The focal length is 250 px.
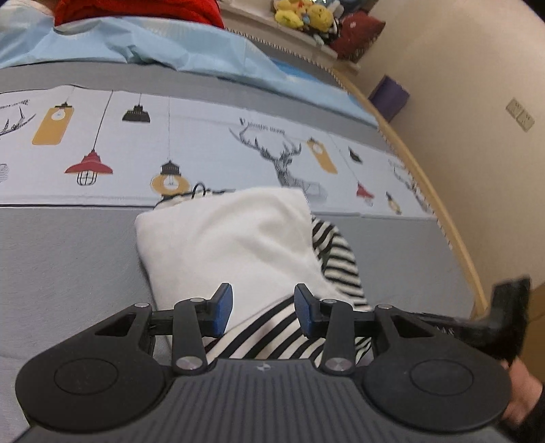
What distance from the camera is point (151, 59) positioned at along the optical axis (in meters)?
0.50

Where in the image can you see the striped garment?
(238, 242)

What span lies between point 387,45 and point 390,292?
4.727 ft

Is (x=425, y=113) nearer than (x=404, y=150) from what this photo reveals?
No

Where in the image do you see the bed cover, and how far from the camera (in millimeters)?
[68,258], 216 millimeters

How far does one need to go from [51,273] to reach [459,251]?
106.1 cm

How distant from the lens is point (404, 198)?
2.354 feet

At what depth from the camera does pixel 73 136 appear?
0.976 feet

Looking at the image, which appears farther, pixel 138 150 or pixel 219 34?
pixel 219 34

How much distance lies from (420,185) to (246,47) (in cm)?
81.7

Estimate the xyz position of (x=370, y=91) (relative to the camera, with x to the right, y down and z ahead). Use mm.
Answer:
(624, -823, 1253)

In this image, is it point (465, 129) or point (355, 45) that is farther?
point (355, 45)

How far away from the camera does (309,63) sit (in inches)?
44.81

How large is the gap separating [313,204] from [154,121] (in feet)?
1.11

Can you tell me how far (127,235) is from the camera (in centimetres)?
27.1

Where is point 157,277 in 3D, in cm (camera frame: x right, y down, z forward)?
(-9.6, 4.3, 20.6)

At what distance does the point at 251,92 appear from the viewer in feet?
2.10

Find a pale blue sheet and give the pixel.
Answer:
(153, 44)

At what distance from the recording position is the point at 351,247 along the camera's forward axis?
446 millimetres

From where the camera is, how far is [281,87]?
0.71 metres
